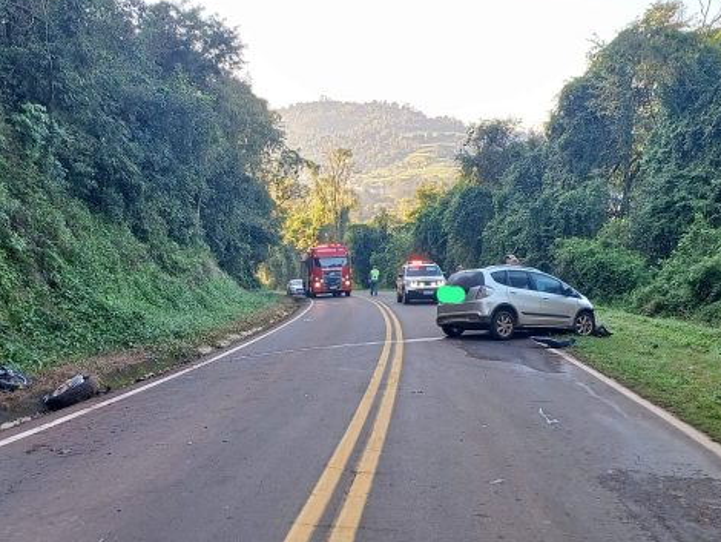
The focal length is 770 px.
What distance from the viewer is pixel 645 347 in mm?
15580

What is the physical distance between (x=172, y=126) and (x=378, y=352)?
54.9 feet

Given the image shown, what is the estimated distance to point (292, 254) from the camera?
7236 centimetres

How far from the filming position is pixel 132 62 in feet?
88.0

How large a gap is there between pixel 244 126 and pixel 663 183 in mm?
22234

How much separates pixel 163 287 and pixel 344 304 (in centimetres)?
1341

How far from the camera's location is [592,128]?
133ft

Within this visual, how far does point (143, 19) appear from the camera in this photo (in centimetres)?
3403

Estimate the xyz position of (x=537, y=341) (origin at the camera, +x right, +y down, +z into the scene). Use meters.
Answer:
(3.91, 1.59, 17.24)

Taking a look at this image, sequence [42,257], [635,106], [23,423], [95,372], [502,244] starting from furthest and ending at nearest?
[502,244] → [635,106] → [42,257] → [95,372] → [23,423]

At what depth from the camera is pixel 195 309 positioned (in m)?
23.5

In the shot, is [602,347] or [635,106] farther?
[635,106]

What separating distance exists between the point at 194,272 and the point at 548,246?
20.0 m

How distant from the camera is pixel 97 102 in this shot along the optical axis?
71.4ft

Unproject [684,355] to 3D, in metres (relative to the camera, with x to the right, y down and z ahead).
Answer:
(6.00, 1.59, 14.54)

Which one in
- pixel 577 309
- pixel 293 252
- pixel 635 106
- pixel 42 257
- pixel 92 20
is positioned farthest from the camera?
pixel 293 252

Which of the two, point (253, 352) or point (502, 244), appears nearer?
point (253, 352)

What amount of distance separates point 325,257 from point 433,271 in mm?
11540

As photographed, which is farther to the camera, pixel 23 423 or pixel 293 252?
pixel 293 252

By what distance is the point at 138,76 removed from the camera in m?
26.1

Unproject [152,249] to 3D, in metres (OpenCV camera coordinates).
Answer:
(-7.01, -0.71, 25.69)

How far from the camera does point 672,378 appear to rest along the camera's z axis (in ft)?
38.6

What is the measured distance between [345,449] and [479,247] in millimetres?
48250
